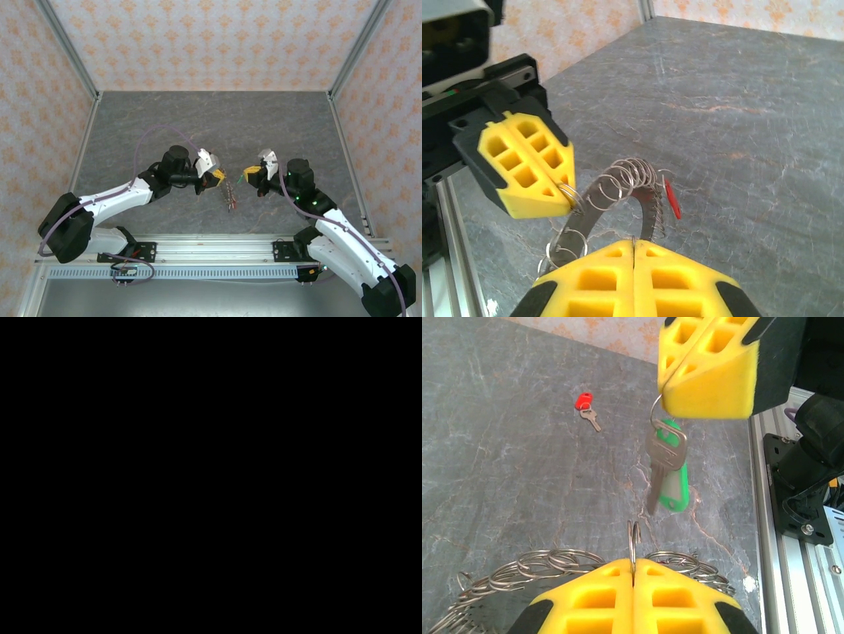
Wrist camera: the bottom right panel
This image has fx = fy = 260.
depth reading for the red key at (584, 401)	42.4 centimetres.
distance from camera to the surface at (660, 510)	31.4 centimetres.
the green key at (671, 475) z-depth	12.4 centimetres.
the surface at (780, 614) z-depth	26.0 centimetres.
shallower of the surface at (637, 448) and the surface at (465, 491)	The surface at (465, 491).
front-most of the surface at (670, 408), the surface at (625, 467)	The surface at (670, 408).
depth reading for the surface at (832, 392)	13.0 centimetres.
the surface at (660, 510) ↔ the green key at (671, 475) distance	19.5 centimetres.
